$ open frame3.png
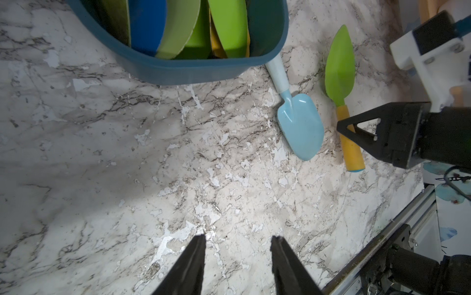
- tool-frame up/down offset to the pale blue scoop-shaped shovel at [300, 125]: 1.0 centimetres up
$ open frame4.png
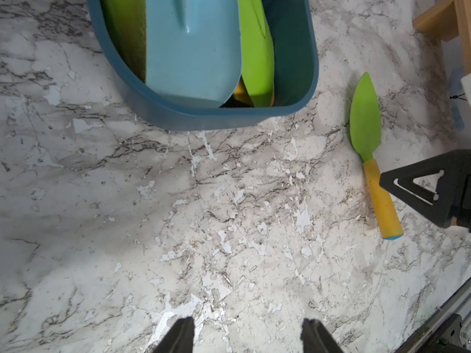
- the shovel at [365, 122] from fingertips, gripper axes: 16.9 centimetres to the right, 3.4 centimetres up and 27.5 centimetres forward
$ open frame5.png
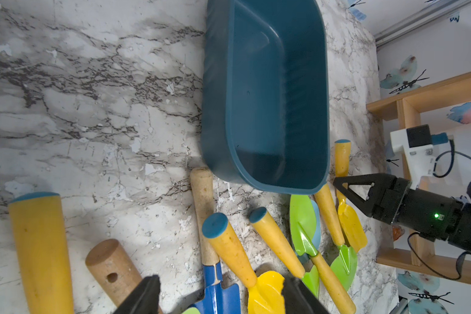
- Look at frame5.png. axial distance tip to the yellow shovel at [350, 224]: 23.7 centimetres
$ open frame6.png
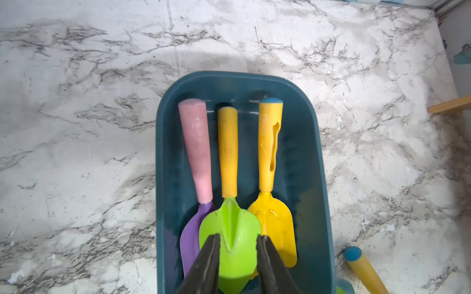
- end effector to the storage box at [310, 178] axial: 9.2 centimetres
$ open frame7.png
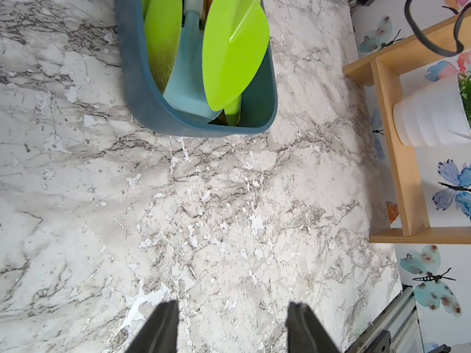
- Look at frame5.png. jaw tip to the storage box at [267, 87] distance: 26.0 centimetres
